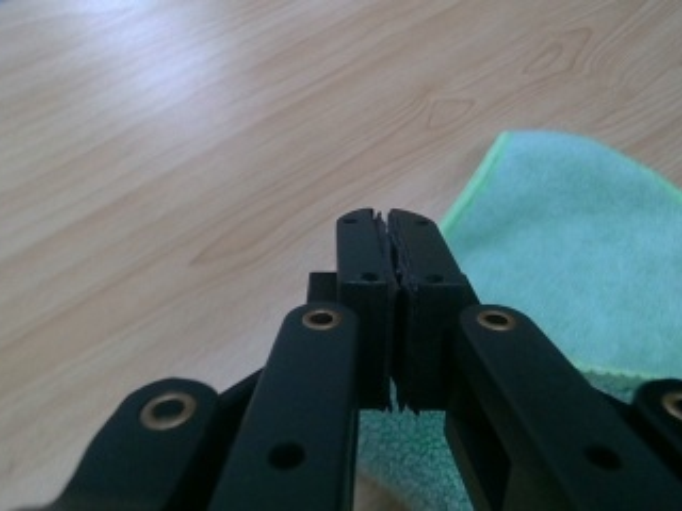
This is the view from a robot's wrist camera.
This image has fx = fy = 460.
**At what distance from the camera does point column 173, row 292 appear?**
17.7 cm.

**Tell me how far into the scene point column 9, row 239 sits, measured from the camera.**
18.7 cm.

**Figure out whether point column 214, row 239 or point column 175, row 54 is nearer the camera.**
Point column 214, row 239.

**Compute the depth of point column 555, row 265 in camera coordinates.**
18.3 cm.

